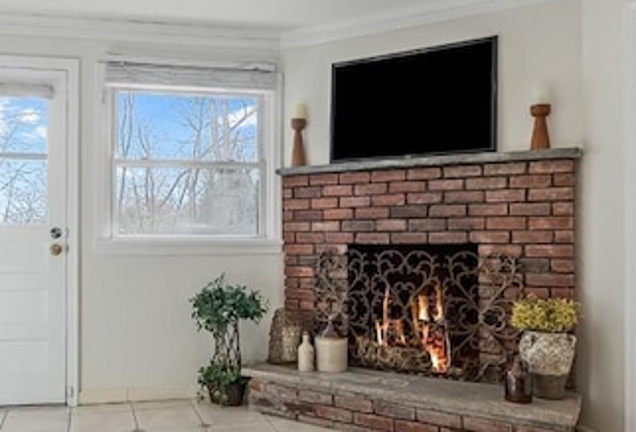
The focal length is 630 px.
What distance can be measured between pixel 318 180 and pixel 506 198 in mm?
1022

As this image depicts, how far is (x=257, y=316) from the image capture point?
11.8 feet

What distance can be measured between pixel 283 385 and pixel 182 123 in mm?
1672

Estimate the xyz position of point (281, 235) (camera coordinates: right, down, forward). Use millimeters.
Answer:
(-240, 125, 3895)

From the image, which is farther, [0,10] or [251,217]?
[251,217]

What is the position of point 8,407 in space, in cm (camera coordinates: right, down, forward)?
(-178, 111, 333)

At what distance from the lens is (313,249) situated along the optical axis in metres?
3.80

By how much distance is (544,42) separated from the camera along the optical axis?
345 cm

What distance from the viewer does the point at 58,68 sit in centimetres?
346

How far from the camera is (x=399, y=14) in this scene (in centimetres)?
369

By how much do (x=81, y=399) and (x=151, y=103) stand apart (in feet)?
5.96

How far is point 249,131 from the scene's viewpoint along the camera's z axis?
3.93 m

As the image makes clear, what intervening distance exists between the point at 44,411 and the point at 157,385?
2.19ft

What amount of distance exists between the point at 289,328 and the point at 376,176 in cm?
101

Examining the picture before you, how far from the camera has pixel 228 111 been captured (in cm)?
388

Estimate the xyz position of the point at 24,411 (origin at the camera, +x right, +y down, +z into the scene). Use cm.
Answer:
(-166, 111, 329)

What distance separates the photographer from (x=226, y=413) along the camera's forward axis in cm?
345

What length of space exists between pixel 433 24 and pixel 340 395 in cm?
208

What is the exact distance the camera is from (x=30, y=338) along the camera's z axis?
338 centimetres
